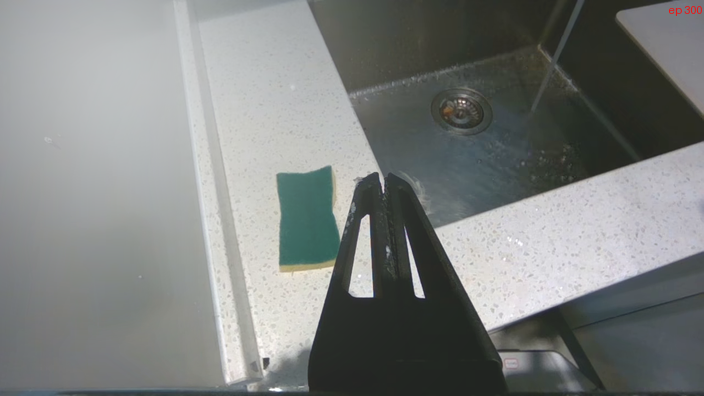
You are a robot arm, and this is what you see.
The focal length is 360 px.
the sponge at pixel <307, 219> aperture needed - 5.3 centimeters.
